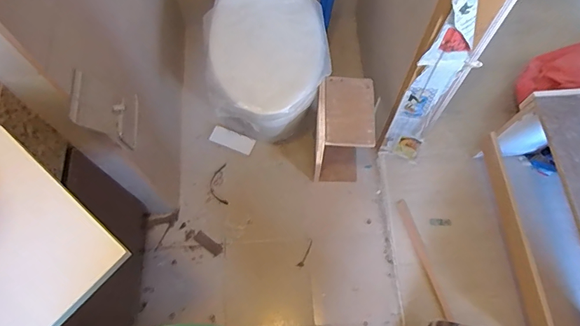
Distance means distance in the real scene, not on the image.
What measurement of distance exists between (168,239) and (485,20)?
3.940ft

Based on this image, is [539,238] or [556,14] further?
[556,14]

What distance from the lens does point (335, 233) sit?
146.3cm

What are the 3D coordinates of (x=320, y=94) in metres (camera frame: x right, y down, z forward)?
(0.093, -0.208, 1.220)

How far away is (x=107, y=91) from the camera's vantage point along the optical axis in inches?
34.04

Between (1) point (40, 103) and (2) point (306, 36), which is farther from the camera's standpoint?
(2) point (306, 36)

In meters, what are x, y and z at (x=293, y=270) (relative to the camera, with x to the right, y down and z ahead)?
(0.011, 0.383, 1.422)

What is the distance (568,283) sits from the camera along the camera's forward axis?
134.8cm

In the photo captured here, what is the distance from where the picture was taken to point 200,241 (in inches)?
57.52

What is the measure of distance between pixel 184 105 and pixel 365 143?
80.9 centimetres

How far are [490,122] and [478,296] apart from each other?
2.193 feet

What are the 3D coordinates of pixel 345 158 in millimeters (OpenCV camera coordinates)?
(215, -18, 1543)

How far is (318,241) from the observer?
4.776ft

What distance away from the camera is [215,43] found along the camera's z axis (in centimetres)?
124.8

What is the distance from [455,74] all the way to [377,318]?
31.94 inches

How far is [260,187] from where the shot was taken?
4.996ft

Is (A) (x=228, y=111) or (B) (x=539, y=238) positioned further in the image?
(B) (x=539, y=238)

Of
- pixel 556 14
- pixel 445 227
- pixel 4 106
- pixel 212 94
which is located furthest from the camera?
pixel 556 14

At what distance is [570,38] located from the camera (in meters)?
1.89

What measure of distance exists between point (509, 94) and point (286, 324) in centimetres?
120.0

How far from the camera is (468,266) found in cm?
137.6

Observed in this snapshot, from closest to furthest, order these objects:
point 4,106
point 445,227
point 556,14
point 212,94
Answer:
point 4,106
point 212,94
point 445,227
point 556,14

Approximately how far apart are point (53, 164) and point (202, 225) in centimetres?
67.9
